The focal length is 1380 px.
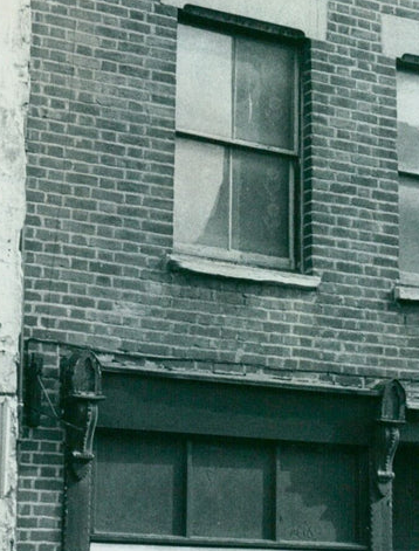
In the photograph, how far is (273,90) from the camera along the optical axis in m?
11.3

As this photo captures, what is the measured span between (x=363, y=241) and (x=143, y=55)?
2.32 metres

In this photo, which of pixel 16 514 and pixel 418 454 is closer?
pixel 16 514

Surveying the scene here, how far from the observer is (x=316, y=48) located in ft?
37.2

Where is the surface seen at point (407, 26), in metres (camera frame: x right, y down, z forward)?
(1.69, -2.12, 11.82)

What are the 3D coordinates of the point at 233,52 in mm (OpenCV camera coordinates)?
(196, -1792, 11211)

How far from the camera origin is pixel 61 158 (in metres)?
10.1

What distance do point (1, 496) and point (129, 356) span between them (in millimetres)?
1897

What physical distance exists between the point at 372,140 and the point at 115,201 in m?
2.43

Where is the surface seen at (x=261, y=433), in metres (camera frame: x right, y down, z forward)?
(0.40, 1.20, 10.46)

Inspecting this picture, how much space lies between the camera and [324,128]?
36.9ft

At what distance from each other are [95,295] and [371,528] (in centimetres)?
287

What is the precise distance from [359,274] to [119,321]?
2166 mm

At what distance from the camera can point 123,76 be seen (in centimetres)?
1051

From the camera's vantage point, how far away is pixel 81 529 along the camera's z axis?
9.65 metres

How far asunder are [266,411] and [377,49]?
129 inches

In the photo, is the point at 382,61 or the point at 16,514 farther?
the point at 382,61

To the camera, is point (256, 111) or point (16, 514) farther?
point (256, 111)

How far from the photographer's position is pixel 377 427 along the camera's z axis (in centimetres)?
1083

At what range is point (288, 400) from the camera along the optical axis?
419 inches

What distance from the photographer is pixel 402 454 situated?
11.3 m
